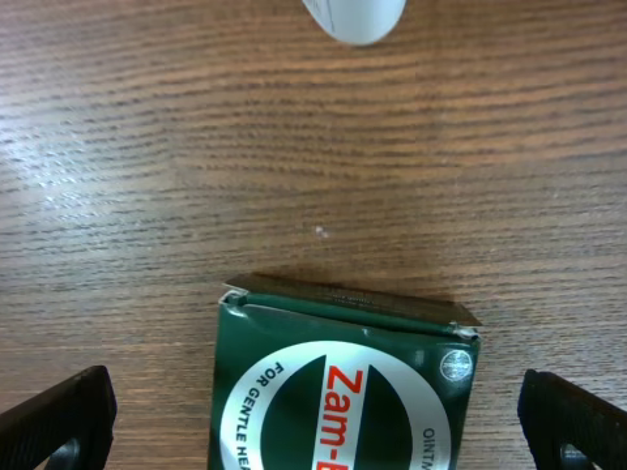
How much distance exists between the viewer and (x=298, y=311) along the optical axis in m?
0.098

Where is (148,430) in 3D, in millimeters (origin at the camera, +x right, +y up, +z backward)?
(-52, -61, -133)

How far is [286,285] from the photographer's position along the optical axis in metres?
0.116

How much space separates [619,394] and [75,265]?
0.166 meters

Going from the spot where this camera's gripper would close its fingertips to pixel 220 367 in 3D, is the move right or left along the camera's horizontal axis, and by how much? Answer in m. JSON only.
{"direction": "left", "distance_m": 0.025}

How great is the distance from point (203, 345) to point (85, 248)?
4.6 centimetres

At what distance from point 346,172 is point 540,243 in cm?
5.8

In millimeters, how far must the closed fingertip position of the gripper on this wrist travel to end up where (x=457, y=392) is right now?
30

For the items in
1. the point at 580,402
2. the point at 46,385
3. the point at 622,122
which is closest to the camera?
the point at 580,402

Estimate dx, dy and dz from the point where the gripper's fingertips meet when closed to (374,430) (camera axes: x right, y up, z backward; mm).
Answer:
(11, -11, -2)

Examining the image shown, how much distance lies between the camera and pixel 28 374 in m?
0.135

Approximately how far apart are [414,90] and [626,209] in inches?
2.65

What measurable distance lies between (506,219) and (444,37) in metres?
0.053

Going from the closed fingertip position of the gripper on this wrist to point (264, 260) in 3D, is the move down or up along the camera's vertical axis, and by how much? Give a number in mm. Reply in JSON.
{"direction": "up", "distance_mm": 27}

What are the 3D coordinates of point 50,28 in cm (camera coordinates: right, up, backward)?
(-7.6, 6.0, -12.4)

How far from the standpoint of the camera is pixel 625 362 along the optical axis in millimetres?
118

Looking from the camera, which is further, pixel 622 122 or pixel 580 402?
pixel 622 122

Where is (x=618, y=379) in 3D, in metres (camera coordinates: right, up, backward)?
(0.088, -0.042, -0.118)

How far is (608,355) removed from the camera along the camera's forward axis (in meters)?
0.118

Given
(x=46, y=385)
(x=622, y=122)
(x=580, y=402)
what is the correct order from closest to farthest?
(x=580, y=402) < (x=622, y=122) < (x=46, y=385)

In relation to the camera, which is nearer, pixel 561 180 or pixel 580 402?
pixel 580 402

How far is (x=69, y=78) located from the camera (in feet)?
0.410

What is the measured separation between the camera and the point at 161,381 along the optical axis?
0.431 feet

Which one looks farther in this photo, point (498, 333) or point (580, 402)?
point (498, 333)

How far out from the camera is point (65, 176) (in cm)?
12.8

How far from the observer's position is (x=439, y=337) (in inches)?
3.70

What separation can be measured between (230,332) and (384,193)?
0.184ft
